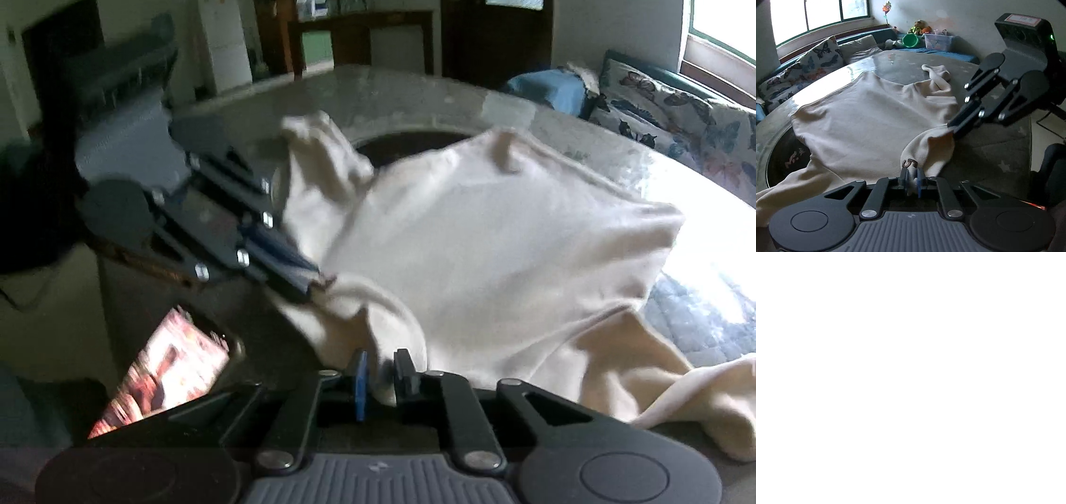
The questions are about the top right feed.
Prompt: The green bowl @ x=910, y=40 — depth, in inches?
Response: 78.0 in

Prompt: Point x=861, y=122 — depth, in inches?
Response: 10.5 in

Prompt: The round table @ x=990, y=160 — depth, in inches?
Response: 7.6 in

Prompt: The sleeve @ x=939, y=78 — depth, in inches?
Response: 13.9 in

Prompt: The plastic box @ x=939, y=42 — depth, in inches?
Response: 68.9 in

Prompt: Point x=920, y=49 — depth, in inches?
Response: 73.5 in

